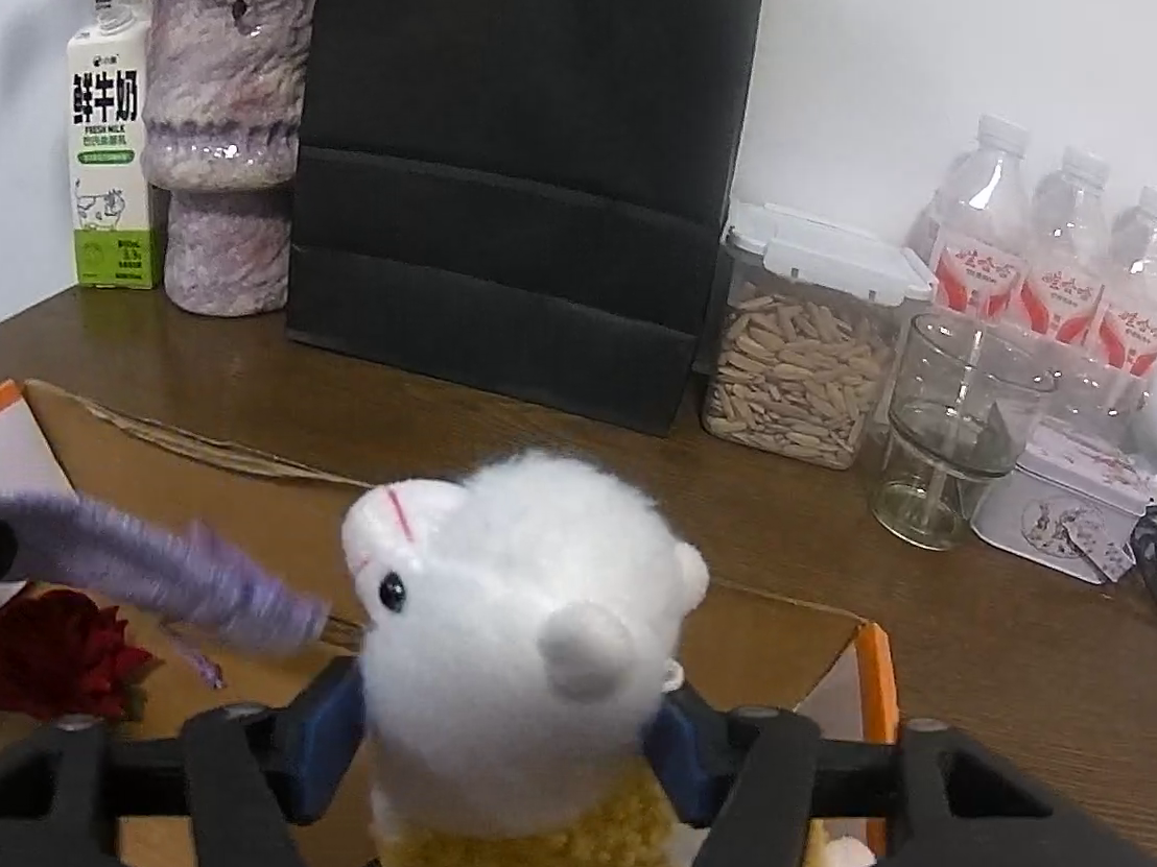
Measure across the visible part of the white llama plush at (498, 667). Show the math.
Real size ≈ 5.0 cm
Edge pixels: (361, 664), (674, 673)
Size in pixels = √((674 − 361)² + (673 − 664)²) = 313 px
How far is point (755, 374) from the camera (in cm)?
42.0
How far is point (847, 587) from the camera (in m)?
0.35
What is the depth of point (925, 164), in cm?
41.6
